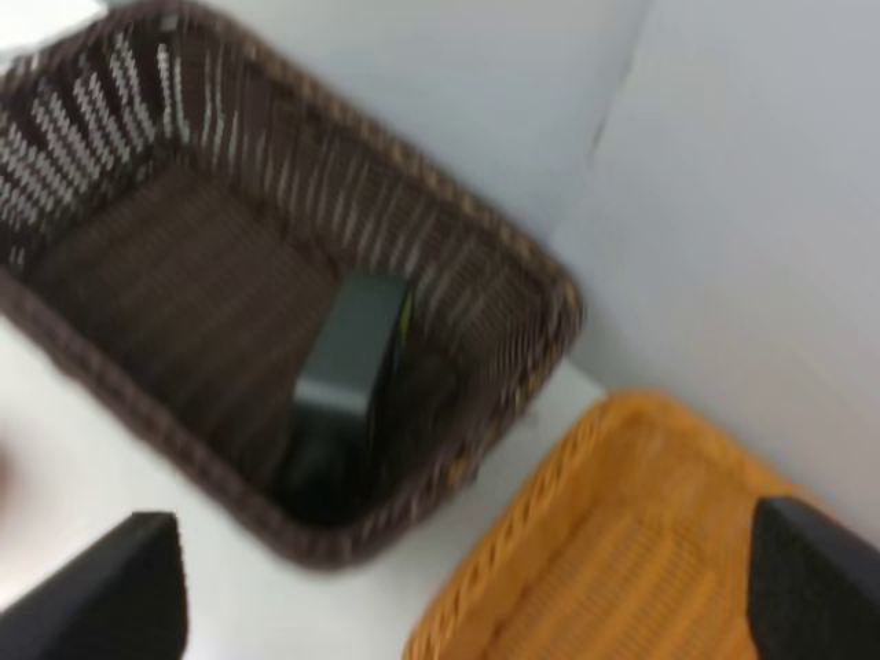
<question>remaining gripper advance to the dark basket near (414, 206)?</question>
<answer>The dark basket near (414, 206) lies ahead of the gripper tips, along the gripper axis, by 0.344 meters.</answer>
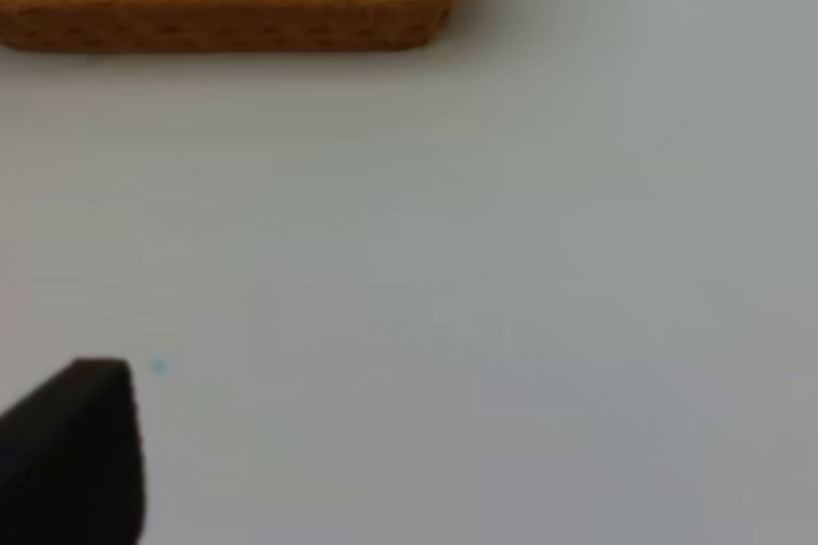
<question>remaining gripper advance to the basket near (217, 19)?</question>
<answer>The basket near (217, 19) lies ahead of the gripper tips, along the gripper axis, by 0.410 meters.</answer>
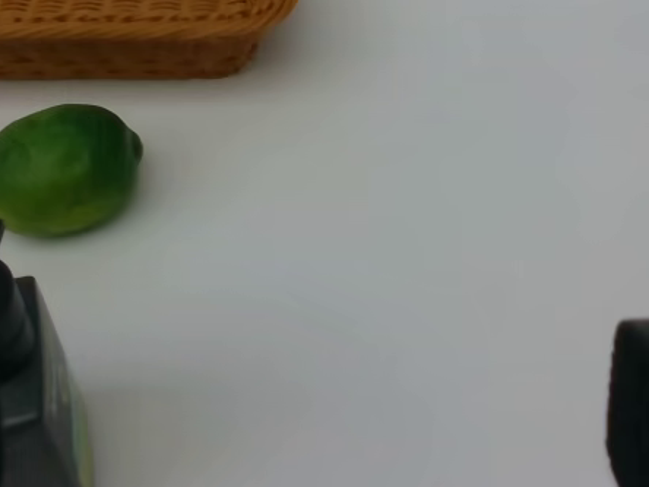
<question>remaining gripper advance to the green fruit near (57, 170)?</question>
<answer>The green fruit near (57, 170) lies ahead of the gripper tips, along the gripper axis, by 0.307 meters.</answer>
